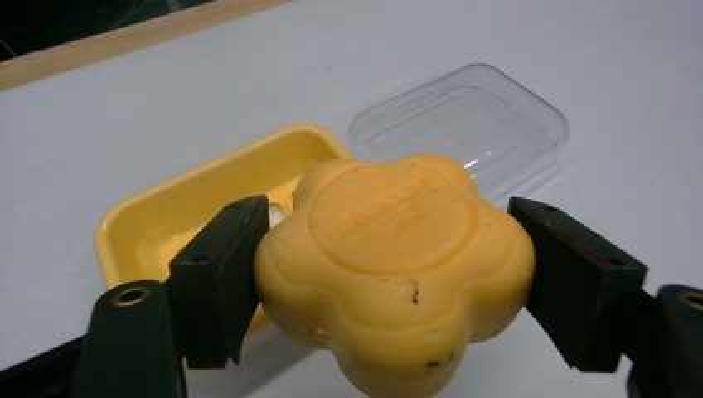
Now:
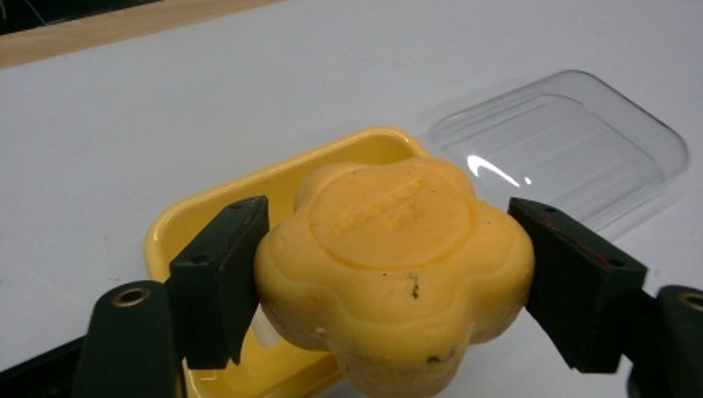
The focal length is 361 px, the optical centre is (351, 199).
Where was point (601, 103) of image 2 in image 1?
[507, 90]
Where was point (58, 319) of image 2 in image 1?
[27, 311]
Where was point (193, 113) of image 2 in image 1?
[145, 128]
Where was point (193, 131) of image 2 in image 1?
[145, 144]
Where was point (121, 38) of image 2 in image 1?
[79, 66]
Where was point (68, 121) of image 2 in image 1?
[31, 144]
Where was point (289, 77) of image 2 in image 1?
[231, 89]
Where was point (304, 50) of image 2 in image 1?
[245, 64]
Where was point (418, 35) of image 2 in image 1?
[349, 43]
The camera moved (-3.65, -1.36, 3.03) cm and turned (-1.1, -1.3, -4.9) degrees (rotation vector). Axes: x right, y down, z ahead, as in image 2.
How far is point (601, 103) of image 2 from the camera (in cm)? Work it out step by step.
Same point in image 1: (507, 90)
Lens distortion: small
With the camera's turn undone = (507, 90) rotated by (1.1, 1.3, 4.9) degrees = (527, 96)
Disparity in x = 527 - 601 = -74 px
Pixels from centre = 527 - 351 = 176 px
Depth = (focal length * move right - pixels from centre * move ahead) / disparity = (361 * (-3.65) - 176 * 3.03) / (-74) = (-1317.65 - 533.28) / (-74) = -1850.93 / (-74) = 25.0 cm
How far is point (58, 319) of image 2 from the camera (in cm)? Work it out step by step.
Same point in image 1: (27, 311)
Lens distortion: small
With the camera's turn undone = (27, 311) rotated by (1.1, 1.3, 4.9) degrees = (35, 274)
Disparity in y = 274 - 319 = -45 px
Pixels from centre = 274 - 199 = 75 px
Depth = (focal length * move down - pixels from centre * move ahead) / disparity = (361 * (-1.36) - 75 * 3.03) / (-45) = (-490.96 - 227.25) / (-45) = -718.21 / (-45) = 16.0 cm
